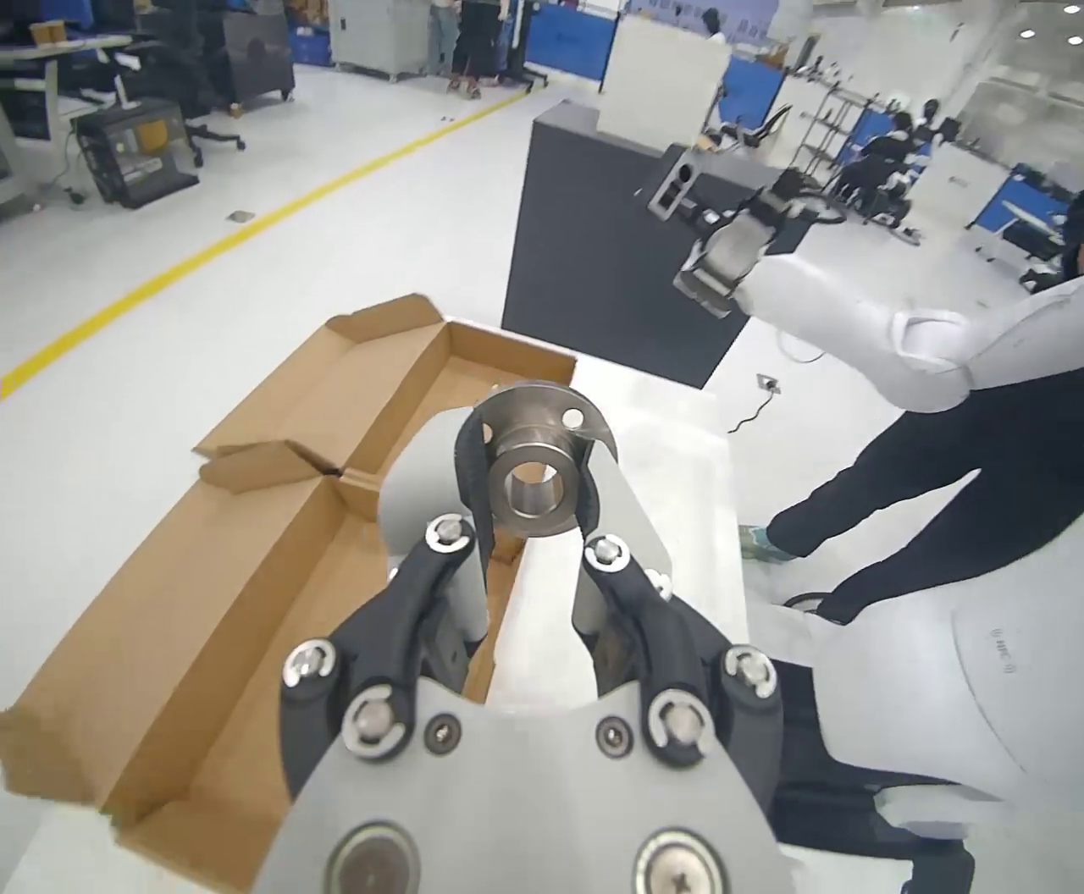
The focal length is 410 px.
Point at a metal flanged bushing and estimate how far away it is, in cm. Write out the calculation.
Position in the image: (539, 429)
Opposite edges: (539, 382), (561, 532)
Span in the image = sqrt((561 - 539)**2 + (532 - 382)**2) = 152 px
Physical span ~ 5.0 cm
Depth = focal length * physical span / span in the image = 410 * 5.0 / 152 = 13.5 cm
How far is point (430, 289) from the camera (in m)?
2.048
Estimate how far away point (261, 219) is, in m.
2.131
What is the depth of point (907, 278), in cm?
378.5
